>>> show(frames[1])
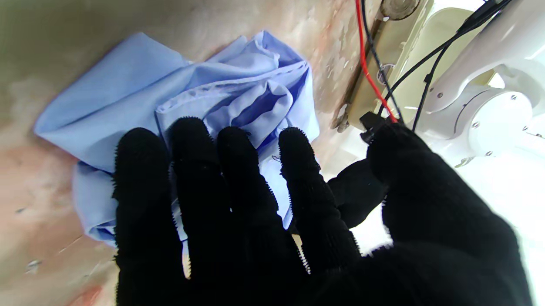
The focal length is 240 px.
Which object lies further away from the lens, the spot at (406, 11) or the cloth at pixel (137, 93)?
The spot at (406, 11).
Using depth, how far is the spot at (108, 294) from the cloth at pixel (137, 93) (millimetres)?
About 157 millimetres.
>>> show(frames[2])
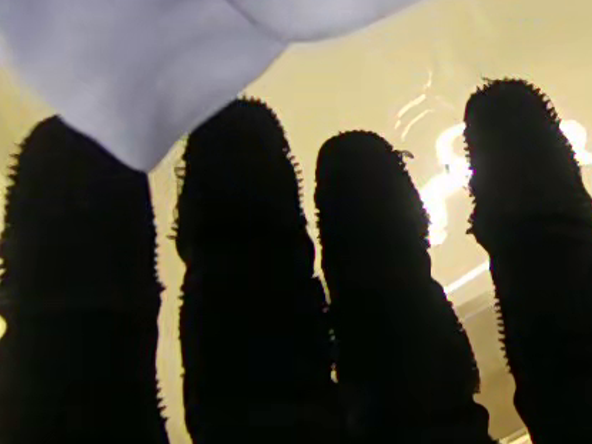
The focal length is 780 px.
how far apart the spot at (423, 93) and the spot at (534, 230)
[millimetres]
About 186 millimetres.
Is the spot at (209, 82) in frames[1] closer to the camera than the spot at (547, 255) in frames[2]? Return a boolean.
False
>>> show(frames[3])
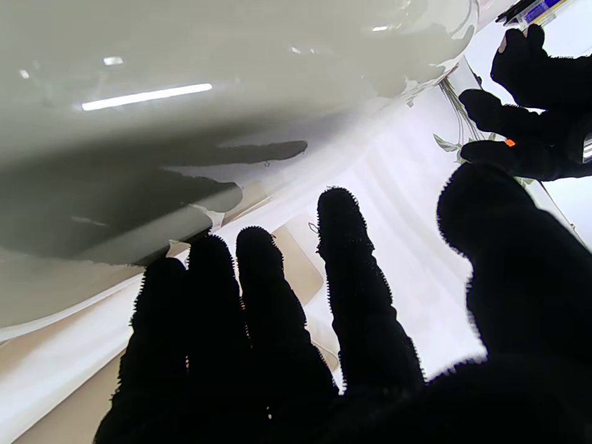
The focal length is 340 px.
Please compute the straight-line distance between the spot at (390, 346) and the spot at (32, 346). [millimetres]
About 383 millimetres.
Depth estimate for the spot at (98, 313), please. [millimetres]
About 367 millimetres.
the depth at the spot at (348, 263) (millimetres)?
About 112 millimetres.
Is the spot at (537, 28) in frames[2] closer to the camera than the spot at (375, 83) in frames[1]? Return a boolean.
True
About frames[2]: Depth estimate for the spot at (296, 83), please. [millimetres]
About 278 millimetres.
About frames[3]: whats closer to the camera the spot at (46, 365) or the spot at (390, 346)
The spot at (390, 346).
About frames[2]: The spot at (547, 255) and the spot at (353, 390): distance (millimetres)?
About 32 millimetres.
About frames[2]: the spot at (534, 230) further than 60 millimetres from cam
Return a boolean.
True
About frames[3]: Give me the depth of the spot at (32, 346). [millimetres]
About 330 millimetres.
